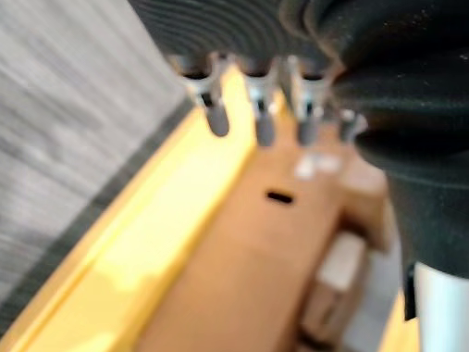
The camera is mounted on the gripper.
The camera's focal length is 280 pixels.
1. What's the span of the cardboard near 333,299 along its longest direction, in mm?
198 mm
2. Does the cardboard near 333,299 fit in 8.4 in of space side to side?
yes
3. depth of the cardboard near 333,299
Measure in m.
0.477 m
